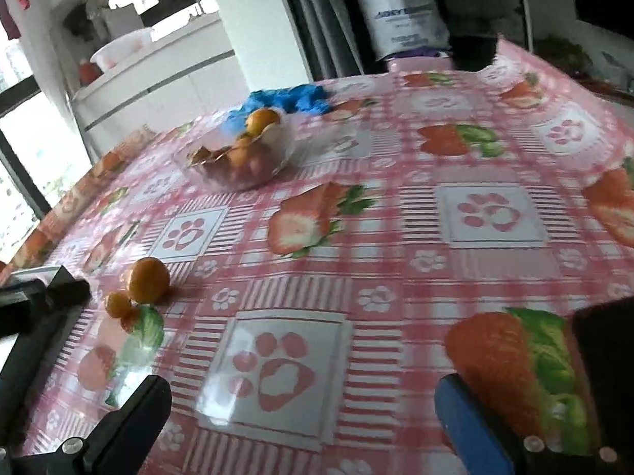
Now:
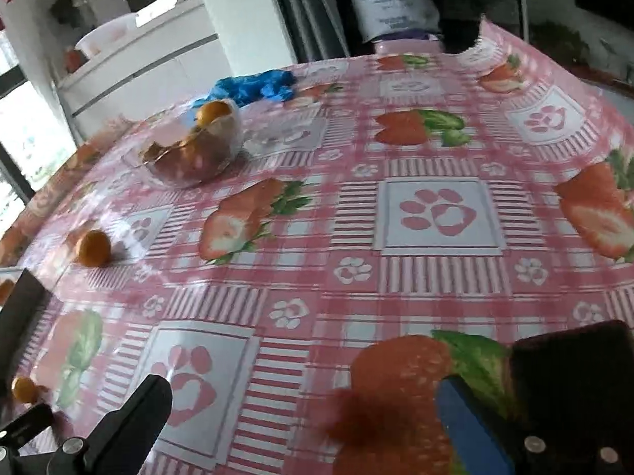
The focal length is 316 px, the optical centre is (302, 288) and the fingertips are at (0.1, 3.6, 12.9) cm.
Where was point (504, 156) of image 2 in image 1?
[536, 165]
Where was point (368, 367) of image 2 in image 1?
[459, 340]
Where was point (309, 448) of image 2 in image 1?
[415, 416]
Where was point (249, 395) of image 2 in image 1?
[350, 373]
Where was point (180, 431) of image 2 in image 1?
[278, 416]
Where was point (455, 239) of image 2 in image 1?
[508, 234]
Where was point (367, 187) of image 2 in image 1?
[425, 191]
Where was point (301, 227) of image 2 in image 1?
[372, 225]
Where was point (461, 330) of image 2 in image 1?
[526, 307]
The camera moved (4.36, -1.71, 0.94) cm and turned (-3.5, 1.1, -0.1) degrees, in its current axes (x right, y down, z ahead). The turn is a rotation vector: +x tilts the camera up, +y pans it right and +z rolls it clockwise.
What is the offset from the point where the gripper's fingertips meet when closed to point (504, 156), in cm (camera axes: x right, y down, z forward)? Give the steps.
Match in image 1: (536, 165)
Lens distortion: too large to triangulate
Depth ≈ 18.7 cm
Right of the camera ≈ 15.3 cm
Down from the camera ≈ -10.0 cm
Offset = (right, down, depth) − fingertips = (15.3, -10.0, 18.7) − (0.1, 3.6, 12.9) = (15.2, -13.6, 5.8) cm
If I closed now, would that point be between the fingertips? no
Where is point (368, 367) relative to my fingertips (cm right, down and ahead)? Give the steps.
Match in image 1: (459, 340)
Lens distortion: too large to triangulate
Depth ≈ 12.9 cm
Right of the camera ≈ 2.8 cm
Down from the camera ≈ 3.4 cm
Offset = (right, down, depth) − fingertips = (2.8, 3.4, 12.9) − (0.1, 3.6, 12.9) = (2.7, -0.2, 0.0) cm
If I closed now, would that point be between the fingertips? maybe
